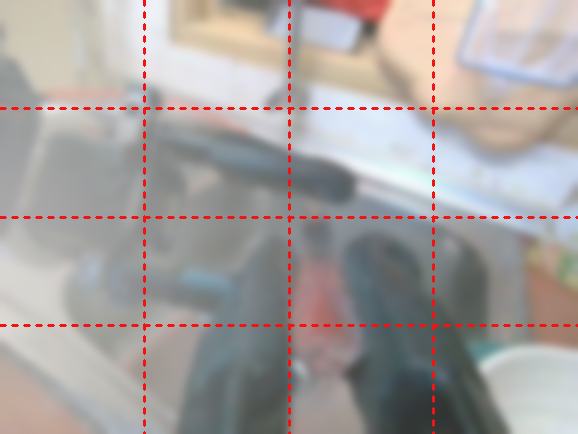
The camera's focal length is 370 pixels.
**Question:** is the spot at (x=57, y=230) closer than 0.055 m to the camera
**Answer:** no

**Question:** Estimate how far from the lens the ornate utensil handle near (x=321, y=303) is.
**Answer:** 0.088 m

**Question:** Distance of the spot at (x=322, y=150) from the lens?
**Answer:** 0.581 m

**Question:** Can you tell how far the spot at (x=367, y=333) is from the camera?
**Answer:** 0.074 m

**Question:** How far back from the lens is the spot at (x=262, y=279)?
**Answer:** 0.075 m

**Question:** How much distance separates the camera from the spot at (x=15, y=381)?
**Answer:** 0.207 m

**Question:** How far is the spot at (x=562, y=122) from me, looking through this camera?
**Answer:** 0.446 m

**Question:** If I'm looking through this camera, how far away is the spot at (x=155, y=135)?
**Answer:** 0.144 m

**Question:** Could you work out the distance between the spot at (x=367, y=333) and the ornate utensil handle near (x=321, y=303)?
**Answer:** 0.016 m

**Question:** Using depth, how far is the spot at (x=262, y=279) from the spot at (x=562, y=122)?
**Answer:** 0.519 m

